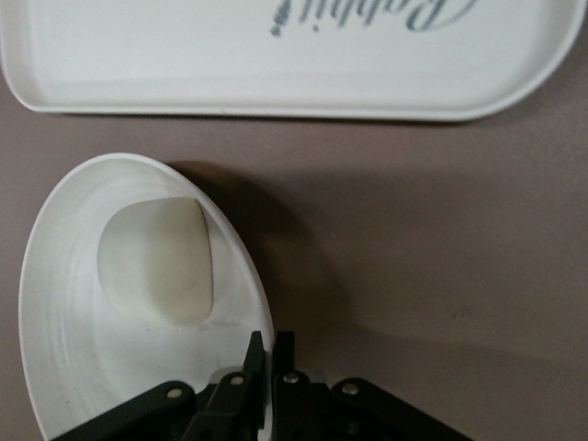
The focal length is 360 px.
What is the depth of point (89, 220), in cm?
20.7
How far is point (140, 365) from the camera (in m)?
0.208
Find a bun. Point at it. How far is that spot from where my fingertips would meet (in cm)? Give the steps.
Where the fingertips would meet: at (272, 351), depth ≈ 16.4 cm
Bun: at (156, 261), depth ≈ 17.2 cm
Forward = object depth - fingertip depth = 17.2 - 16.4 = 0.8 cm
Right of the fingertips ≈ -5.7 cm
Down from the fingertips ≈ -4.1 cm
Straight-line distance = √(forward² + right² + down²) = √(0.8² + (-5.7)² + (-4.1)²) = 7.1 cm
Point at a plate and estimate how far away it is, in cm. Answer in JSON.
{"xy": [65, 322], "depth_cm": 21.9}
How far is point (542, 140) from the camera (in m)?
0.133
